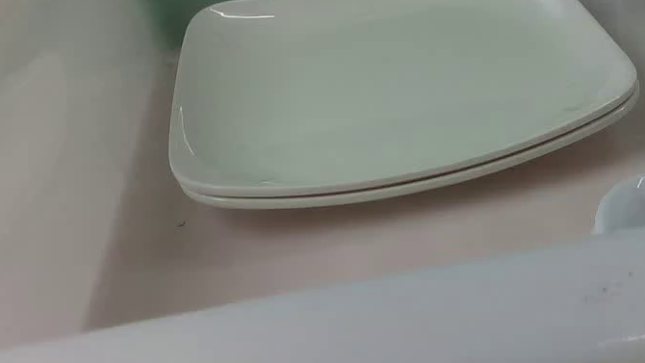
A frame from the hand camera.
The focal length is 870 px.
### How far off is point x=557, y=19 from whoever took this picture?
47.6 centimetres

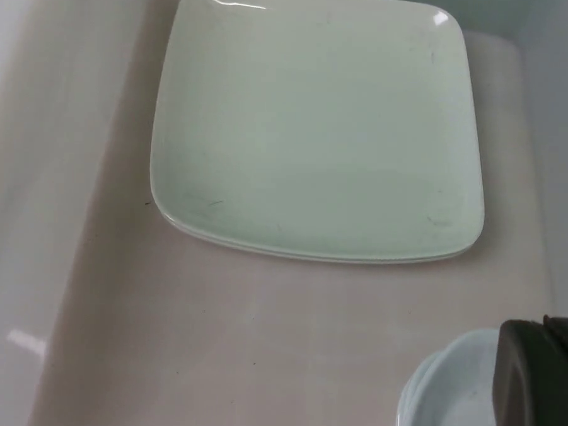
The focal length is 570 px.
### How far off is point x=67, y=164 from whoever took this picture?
35.8 centimetres

